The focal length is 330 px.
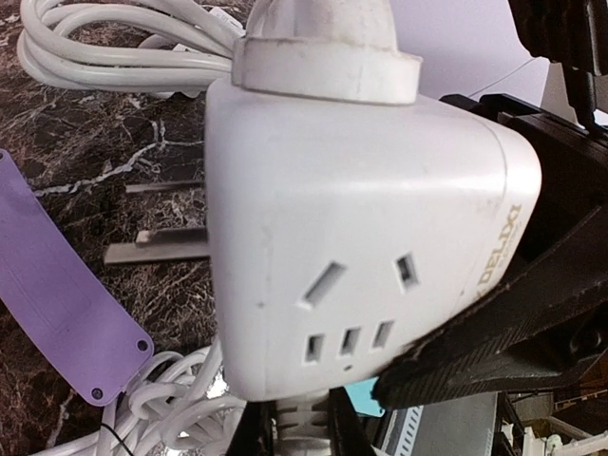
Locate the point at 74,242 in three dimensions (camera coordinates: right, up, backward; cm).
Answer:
(-14.9, -0.9, -18.5)

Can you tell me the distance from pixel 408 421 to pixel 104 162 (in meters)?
0.440

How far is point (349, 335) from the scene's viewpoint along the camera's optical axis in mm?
53

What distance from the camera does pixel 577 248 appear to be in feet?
0.171

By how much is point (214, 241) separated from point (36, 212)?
170 mm

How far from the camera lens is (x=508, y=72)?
1.541ft

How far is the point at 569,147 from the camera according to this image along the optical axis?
0.229ft

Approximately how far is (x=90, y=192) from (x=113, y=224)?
1.18 inches

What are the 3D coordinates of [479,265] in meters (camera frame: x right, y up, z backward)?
(0.032, -0.006, -0.051)

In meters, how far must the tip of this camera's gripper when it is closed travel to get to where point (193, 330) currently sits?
0.156

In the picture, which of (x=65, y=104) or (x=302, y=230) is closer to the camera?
(x=302, y=230)

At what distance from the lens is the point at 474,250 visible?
4.8 cm

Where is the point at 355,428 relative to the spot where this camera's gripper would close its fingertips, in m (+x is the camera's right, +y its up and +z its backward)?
(0.012, 0.006, 0.025)

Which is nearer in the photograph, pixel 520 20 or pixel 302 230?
pixel 302 230

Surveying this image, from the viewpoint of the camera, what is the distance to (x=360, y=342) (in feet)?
0.178

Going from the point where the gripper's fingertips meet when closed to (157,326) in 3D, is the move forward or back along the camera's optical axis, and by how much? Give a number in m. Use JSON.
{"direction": "forward", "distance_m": 0.115}

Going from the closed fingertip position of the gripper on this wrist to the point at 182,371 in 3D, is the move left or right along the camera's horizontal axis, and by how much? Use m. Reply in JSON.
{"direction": "left", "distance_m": 0.077}

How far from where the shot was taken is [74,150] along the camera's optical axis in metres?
0.203

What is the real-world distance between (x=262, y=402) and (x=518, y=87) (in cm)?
66.7

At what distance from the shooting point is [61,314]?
0.133 metres

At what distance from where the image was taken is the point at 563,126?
0.274ft

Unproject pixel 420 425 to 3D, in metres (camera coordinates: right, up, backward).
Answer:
(0.171, -0.269, -0.370)

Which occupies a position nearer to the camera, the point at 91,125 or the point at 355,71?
the point at 355,71

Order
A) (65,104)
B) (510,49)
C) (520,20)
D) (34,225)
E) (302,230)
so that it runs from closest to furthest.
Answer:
(302,230), (520,20), (34,225), (65,104), (510,49)

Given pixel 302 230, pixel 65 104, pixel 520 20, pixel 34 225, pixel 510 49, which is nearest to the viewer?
pixel 302 230

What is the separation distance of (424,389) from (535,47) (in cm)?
9.4
